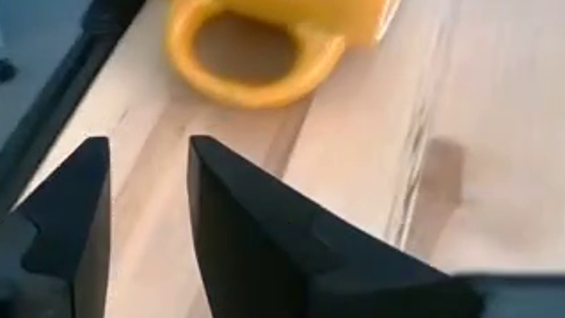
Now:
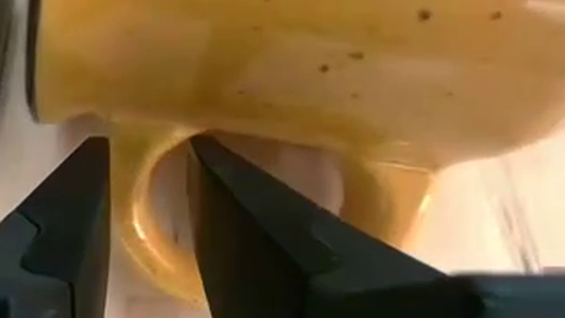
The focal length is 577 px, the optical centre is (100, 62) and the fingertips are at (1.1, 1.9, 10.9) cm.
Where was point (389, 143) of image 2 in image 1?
[308, 17]
